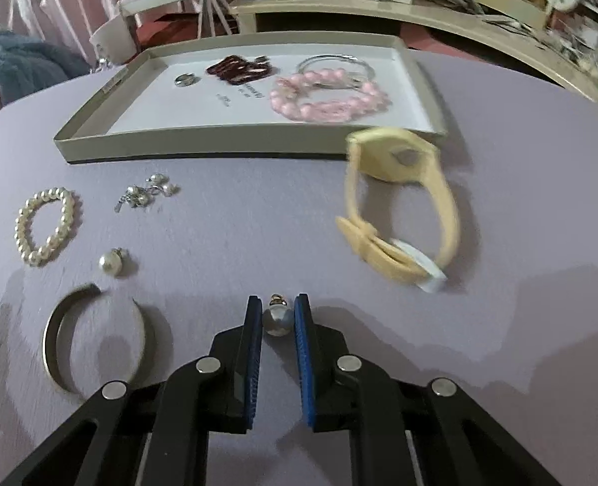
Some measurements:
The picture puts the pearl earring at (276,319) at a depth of 4.9 in.
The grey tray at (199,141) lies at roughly 7.3 in from the camera.
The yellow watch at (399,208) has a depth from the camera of 6.5 in.
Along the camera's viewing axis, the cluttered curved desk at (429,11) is 20.5 in out.
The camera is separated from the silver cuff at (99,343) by 4.9 in.
